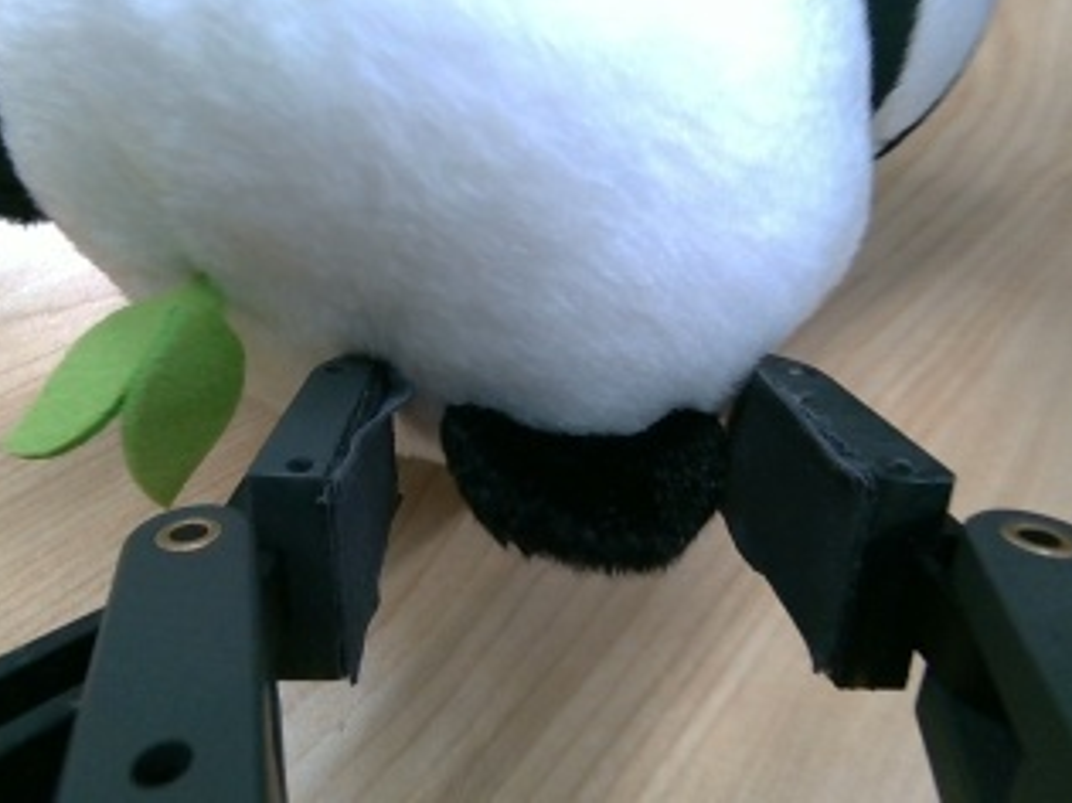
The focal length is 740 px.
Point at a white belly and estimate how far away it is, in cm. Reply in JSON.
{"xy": [447, 192], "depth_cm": 8.7}
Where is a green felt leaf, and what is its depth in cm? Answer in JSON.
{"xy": [141, 386], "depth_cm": 10.4}
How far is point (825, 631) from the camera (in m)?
0.077
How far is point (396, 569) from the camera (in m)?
0.148
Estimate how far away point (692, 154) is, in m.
0.088
